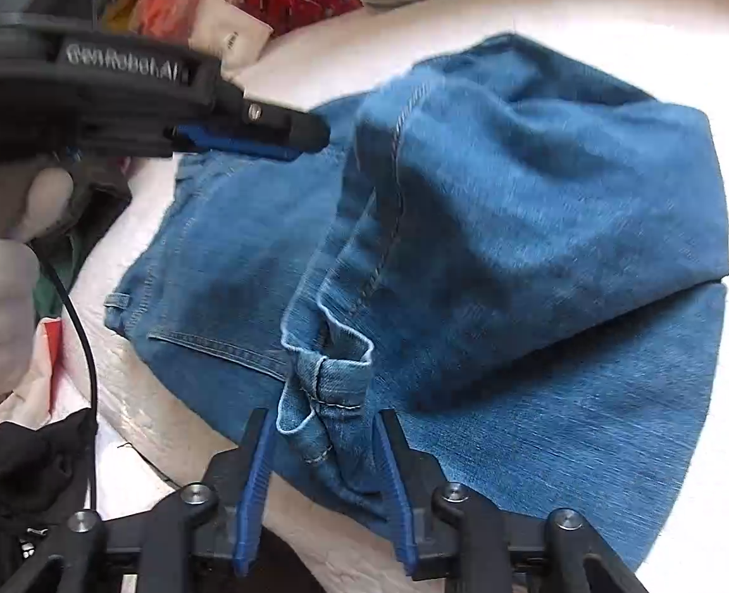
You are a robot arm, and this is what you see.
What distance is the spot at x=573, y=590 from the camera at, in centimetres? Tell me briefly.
About 4.7 cm.
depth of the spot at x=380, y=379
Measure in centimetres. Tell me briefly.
Looks like 14.6 cm.
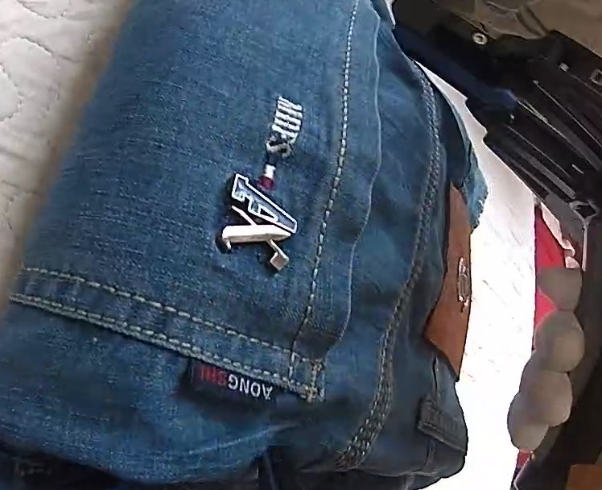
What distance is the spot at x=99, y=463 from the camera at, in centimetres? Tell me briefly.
About 8.2 cm.
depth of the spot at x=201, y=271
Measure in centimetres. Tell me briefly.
Looks like 9.9 cm.
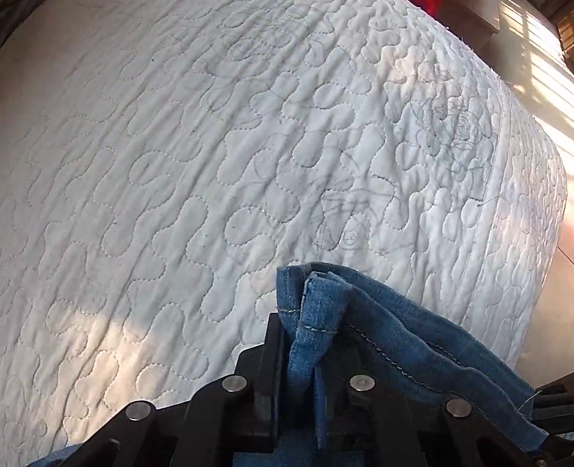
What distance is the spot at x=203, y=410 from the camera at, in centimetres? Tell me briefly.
About 6.4 cm.
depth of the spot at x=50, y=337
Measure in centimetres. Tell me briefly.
Looks like 15.5 cm.
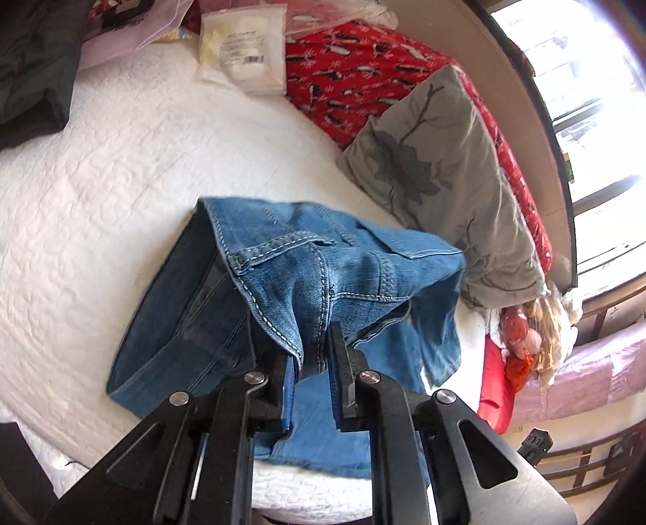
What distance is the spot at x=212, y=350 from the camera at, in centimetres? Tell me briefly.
About 18.1 cm.
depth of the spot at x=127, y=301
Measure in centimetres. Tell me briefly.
Looks like 15.8 cm.
